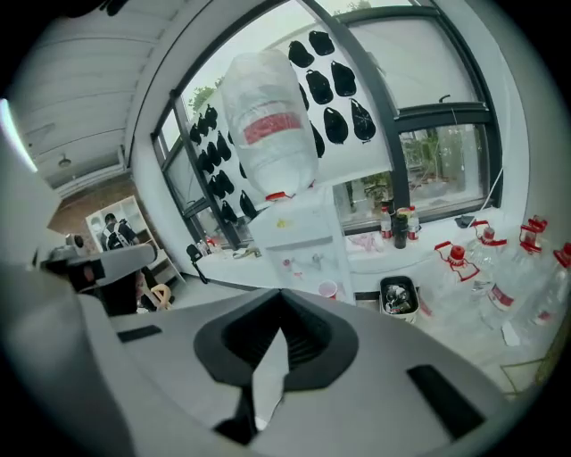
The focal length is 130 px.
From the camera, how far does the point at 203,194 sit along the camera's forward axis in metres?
1.382

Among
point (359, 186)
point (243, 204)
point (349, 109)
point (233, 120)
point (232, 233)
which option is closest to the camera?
point (233, 120)

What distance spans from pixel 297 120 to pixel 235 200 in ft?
3.704

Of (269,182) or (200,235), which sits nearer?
(269,182)

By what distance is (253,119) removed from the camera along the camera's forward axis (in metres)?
0.330

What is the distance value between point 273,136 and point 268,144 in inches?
1.04

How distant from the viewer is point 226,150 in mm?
1111

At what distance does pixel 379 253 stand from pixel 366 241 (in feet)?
0.454

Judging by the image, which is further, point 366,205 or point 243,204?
point 243,204

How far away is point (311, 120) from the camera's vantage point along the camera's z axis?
760 mm

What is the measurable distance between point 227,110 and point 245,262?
3.789ft

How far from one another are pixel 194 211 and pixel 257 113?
1.772 meters

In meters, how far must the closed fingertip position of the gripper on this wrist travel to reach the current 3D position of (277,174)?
0.364

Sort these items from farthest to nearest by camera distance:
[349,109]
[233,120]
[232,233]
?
[232,233] → [349,109] → [233,120]

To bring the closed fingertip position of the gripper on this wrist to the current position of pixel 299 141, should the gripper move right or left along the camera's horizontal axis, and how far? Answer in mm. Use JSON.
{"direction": "right", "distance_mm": 49}

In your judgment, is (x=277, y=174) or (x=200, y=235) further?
(x=200, y=235)

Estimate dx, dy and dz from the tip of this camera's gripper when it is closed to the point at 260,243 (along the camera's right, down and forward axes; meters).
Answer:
(-0.081, 0.015, 0.369)

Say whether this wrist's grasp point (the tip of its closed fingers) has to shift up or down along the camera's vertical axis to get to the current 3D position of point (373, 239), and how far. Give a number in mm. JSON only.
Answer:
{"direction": "down", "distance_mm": 48}

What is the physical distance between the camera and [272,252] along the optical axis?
50.9cm

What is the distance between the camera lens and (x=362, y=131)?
2.172 ft

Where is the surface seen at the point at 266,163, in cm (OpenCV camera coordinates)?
(-5.9, -18.6, 39.1)

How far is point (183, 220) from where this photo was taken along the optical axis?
6.061 feet

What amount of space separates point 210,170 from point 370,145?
146.2cm

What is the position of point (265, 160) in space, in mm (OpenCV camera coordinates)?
(-61, -195, 384)

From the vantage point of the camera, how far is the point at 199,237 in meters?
2.024

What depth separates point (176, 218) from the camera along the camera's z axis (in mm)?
1770

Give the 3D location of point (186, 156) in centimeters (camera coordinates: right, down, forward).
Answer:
(-118.2, -81.3, 130.4)
